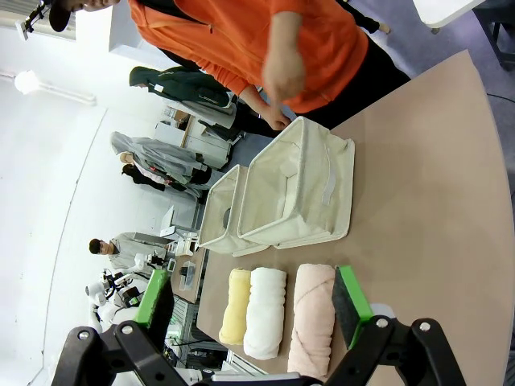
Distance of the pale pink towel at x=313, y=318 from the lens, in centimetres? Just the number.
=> 47.2
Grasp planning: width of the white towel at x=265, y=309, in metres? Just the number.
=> 0.083
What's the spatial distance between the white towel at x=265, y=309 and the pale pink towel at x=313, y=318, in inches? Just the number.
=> 6.5
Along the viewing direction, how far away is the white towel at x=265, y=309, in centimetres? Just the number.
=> 61.3
